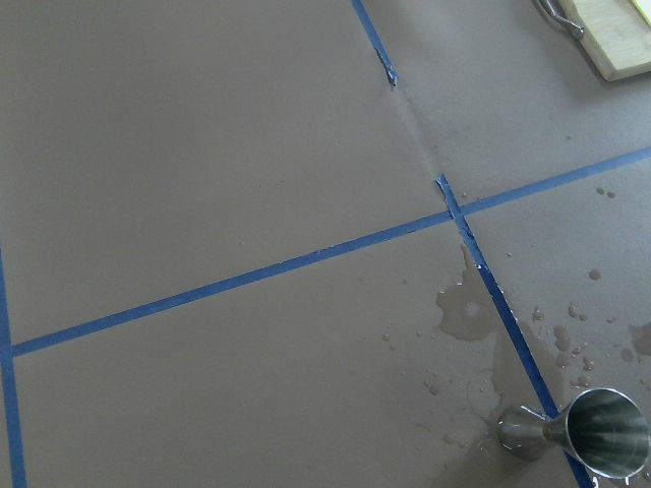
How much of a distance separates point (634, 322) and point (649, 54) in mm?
285

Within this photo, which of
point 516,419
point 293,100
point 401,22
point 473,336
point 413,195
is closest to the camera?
point 516,419

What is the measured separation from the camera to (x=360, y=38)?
50.6 centimetres

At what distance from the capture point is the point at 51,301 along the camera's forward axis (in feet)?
1.32

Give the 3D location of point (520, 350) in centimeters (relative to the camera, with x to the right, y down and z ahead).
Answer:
(16.2, 8.6, 39.4)

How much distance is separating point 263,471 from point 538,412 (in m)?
0.22

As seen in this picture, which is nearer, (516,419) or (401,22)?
(516,419)

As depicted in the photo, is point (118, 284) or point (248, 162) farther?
point (248, 162)

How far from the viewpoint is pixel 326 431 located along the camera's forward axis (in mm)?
370

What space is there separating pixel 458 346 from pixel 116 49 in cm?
45.0

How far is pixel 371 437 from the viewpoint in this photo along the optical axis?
0.37 m

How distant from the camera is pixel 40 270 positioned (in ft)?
1.35

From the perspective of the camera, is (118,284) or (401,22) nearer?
(118,284)

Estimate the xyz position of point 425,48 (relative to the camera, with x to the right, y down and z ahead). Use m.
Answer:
(0.106, -0.211, 0.503)

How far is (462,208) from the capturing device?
0.44m

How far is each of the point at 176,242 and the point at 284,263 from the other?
0.10m

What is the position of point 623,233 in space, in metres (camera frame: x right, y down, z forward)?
(0.272, -0.012, 0.433)

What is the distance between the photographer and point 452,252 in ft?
1.39

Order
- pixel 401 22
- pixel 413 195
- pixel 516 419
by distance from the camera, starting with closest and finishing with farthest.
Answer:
1. pixel 516 419
2. pixel 413 195
3. pixel 401 22

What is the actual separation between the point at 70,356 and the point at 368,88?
0.37 meters

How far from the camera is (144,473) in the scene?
0.36m

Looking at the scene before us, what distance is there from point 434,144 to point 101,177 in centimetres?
31.9

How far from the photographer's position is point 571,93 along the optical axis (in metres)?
0.49
